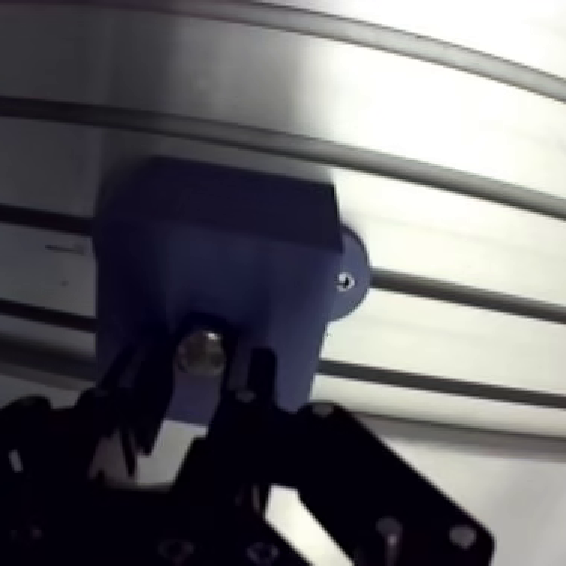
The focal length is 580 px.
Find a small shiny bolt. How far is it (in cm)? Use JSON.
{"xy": [199, 360], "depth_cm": 17.5}
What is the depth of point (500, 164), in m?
0.225
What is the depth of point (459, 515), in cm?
9.7
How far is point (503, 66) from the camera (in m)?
0.212
